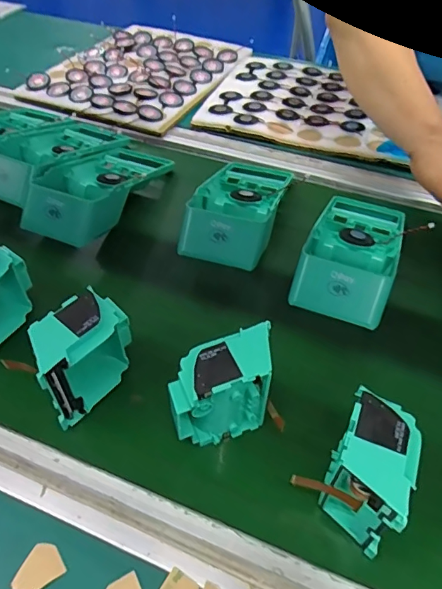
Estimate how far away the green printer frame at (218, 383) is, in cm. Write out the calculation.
Edge pixels: (169, 396), (272, 372)
Physical span ~ 7.4 cm
Span in the image = sqrt((272 - 169)**2 + (396 - 372)**2) = 106 px
Focal length ~ 470 px
Depth = focal length * physical span / span in the image = 470 * 7.4 / 106 = 32.8 cm
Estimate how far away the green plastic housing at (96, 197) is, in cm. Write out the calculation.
Edge pixels: (20, 225), (173, 163)
Physical span ~ 18.4 cm
Span in the image = sqrt((173 - 20)**2 + (225 - 163)**2) = 165 px
Depth = focal length * physical span / span in the image = 470 * 18.4 / 165 = 52.4 cm
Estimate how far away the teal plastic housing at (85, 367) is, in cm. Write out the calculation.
Edge pixels: (39, 384), (129, 321)
Physical span ~ 8.1 cm
Span in the image = sqrt((129 - 39)**2 + (384 - 321)**2) = 110 px
Depth = focal length * physical span / span in the image = 470 * 8.1 / 110 = 34.6 cm
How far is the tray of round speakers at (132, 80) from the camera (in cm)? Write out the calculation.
Edge pixels: (14, 92), (251, 51)
Physical span ~ 37.9 cm
Span in the image = sqrt((251 - 14)**2 + (92 - 51)**2) = 241 px
Depth = focal length * physical span / span in the image = 470 * 37.9 / 241 = 73.9 cm
